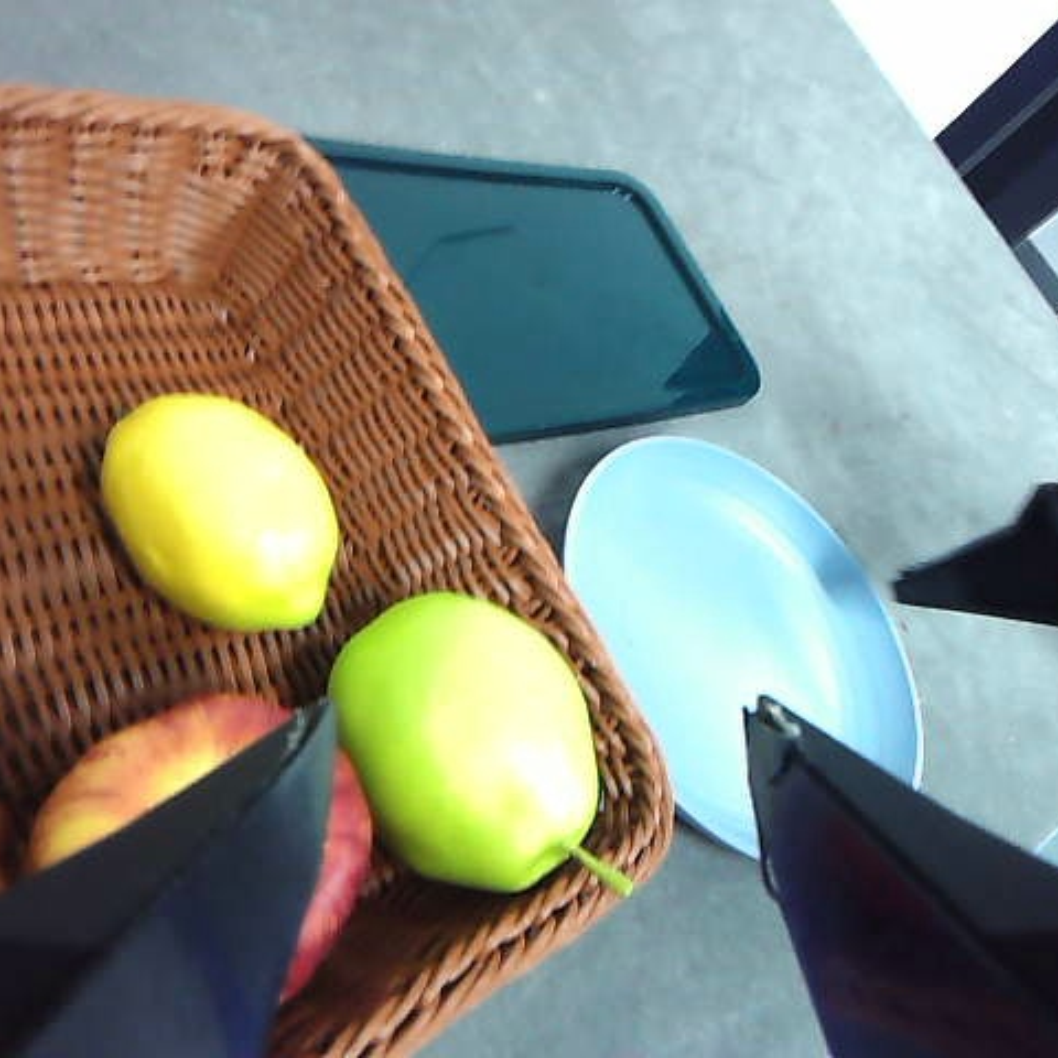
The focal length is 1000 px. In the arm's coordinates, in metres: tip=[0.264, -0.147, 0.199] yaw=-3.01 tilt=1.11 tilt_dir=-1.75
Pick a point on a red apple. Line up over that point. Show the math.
Red apple: pixel (162, 754)
Spot straight below the gripper: (171, 1022)
Gap right in the image: about -0.030 m
Gap up in the image: about 0.036 m
Image right, in the arm's axes = (cos(yaw), sin(yaw)) = (cos(-3.01), sin(-3.01)) = (-0.991, -0.131)
Image up, in the arm's axes = (-sin(yaw), cos(yaw)) = (0.131, -0.991)
Move = gap right * image right + gap up * image up = -0.030 * (-0.991, -0.131) + 0.036 * (0.131, -0.991) = (0.034, -0.032) m
Goal = tip + move = (0.264, -0.147) + (0.034, -0.032) = (0.298, -0.179) m
Length of the move = sqrt(0.034^2 + (-0.032)^2) = 0.047 m
Lined up before the move (within 0.02 m)? 0.047 >= 0.02, so no
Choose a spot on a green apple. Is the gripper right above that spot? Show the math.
Green apple: pixel (466, 721)
Spot straight below the gripper: (171, 1022)
Gap right in the image: about 0.043 m
Gap up in the image: about 0.062 m
Image right, in the arm's axes = (cos(yaw), sin(yaw)) = (cos(-3.01), sin(-3.01)) = (-0.991, -0.131)
Image up, in the arm's axes = (-sin(yaw), cos(yaw)) = (0.131, -0.991)
Move = gap right * image right + gap up * image up = 0.043 * (-0.991, -0.131) + 0.062 * (0.131, -0.991) = (-0.034, -0.067) m
Goal = tip + move = (0.264, -0.147) + (-0.034, -0.067) = (0.230, -0.214) m
Length of the move = sqrt((-0.034)^2 + (-0.067)^2) = 0.075 m
Lined up (within 0.02 m)? 0.075 >= 0.02, so no
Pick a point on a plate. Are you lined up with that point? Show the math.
Plate: pixel (726, 596)
Spot straight below the gripper: (171, 1022)
Gap right in the image: about 0.215 m
Gap up in the image: about 0.207 m
Image right, in the arm's axes = (cos(yaw), sin(yaw)) = (cos(-3.01), sin(-3.01)) = (-0.991, -0.131)
Image up, in the arm's axes = (-sin(yaw), cos(yaw)) = (0.131, -0.991)
Move = gap right * image right + gap up * image up = 0.215 * (-0.991, -0.131) + 0.207 * (0.131, -0.991) = (-0.186, -0.233) m
Goal = tip + move = (0.264, -0.147) + (-0.186, -0.233) = (0.078, -0.380) m
Length of the move = sqrt((-0.186)^2 + (-0.233)^2) = 0.298 m
Lined up (within 0.02 m)? 0.298 >= 0.02, so no
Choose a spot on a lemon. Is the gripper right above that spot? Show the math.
Lemon: pixel (221, 508)
Spot straight below the gripper: (171, 1022)
Gap right in the image: about -0.028 m, ignoring height (the point only appears right of the landing spot because of the viewpoint)
Gap up in the image: about 0.115 m
Image right, in the arm's axes = (cos(yaw), sin(yaw)) = (cos(-3.01), sin(-3.01)) = (-0.991, -0.131)
Image up, in the arm's axes = (-sin(yaw), cos(yaw)) = (0.131, -0.991)
Move = gap right * image right + gap up * image up = -0.028 * (-0.991, -0.131) + 0.115 * (0.131, -0.991) = (0.043, -0.110) m
Goal = tip + move = (0.264, -0.147) + (0.043, -0.110) = (0.307, -0.257) m
Length of the move = sqrt(0.043^2 + (-0.110)^2) = 0.118 m
Lined up (within 0.02 m)? 0.118 >= 0.02, so no
